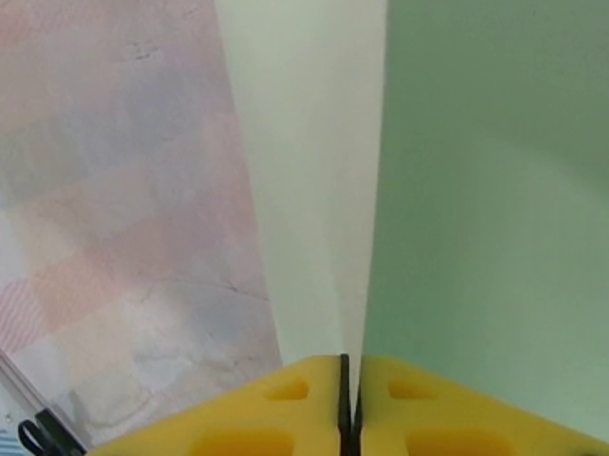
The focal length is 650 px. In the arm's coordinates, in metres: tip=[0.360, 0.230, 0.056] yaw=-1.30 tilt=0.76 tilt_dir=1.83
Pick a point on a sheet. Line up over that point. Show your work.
Sheet: pixel (530, 126)
Spot straight below the gripper: (506, 258)
Gap right in the image ≈ 0.001 m
Gap up in the image ≈ 0.028 m
Image right, in the arm's axes = (cos(yaw), sin(yaw)) = (cos(-1.30), sin(-1.30)) = (0.267, -0.964)
Image up, in the arm's axes = (-sin(yaw), cos(yaw)) = (0.964, 0.267)
Move = gap right × image right + gap up × image up = 0.001 × (0.267, -0.964) + 0.028 × (0.964, 0.267) = (0.027, 0.007) m
Goal = tip + move = (0.360, 0.230) + (0.027, 0.007) = (0.387, 0.237) m
Length of the move = √(0.027² + 0.007²) = 0.028 m
Lined up to begin with (within 0.02 m)? 0.028 ≥ 0.02, so no
